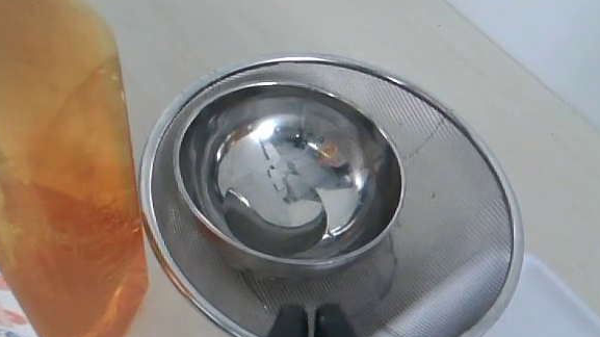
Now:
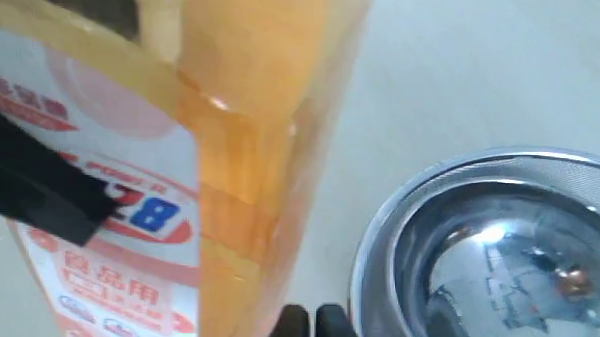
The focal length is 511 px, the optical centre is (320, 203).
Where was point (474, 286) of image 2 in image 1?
[258, 176]
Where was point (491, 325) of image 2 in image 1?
[276, 204]
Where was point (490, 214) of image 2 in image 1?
[259, 114]
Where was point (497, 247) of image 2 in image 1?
[270, 140]
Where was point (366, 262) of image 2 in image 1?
[158, 171]
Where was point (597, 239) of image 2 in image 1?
[340, 119]
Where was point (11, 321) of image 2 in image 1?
out of view
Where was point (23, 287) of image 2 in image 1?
out of view
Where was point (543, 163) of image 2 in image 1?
[293, 66]
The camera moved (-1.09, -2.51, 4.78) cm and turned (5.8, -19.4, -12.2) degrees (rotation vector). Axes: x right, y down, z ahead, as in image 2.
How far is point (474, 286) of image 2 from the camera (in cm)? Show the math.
In image 1: (258, 176)
Lens distortion: small
With the camera's turn undone = (258, 176) rotated by (-5.8, 19.4, 12.2) degrees = (434, 234)
Shift in y = 234 − 286 = -52 px
Pixels from centre = 234 − 203 = 31 px
Depth = (focal length × move down − pixels from centre × move ahead) / shift = (511 × (-2.51) − 31 × 4.78) / (-52) = (-1282.61 − 148.18) / (-52) = -1430.79 / (-52) = 27.5 cm
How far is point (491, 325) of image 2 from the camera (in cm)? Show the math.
In image 1: (276, 204)
Lens distortion: small
With the camera's turn undone = (276, 204) rotated by (-5.8, 19.4, 12.2) degrees = (446, 266)
Shift in y = 266 − 325 = -59 px
Pixels from centre = 266 − 203 = 63 px
Depth = (focal length × move down − pixels from centre × move ahead) / shift = (511 × (-2.51) − 63 × 4.78) / (-59) = (-1282.61 − 301.14) / (-59) = -1583.75 / (-59) = 26.8 cm
